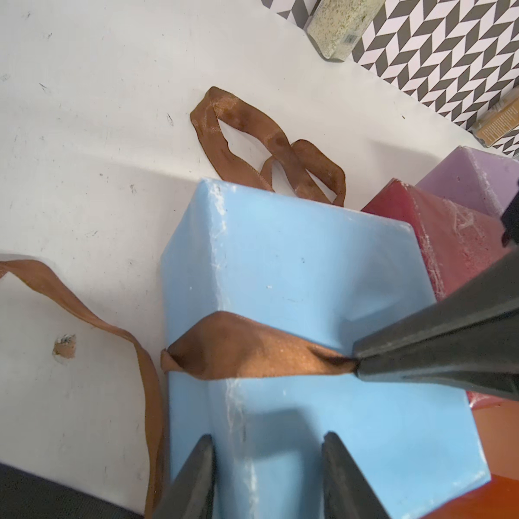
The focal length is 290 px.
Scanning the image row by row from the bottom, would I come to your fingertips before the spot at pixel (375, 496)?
no
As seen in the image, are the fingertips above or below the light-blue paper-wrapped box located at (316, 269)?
below
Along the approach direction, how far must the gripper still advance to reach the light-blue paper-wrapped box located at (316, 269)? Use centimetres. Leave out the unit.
5
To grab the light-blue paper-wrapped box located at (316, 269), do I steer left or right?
right
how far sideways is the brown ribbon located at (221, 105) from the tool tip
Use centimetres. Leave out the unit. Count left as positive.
2
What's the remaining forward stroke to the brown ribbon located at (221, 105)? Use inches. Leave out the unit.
9
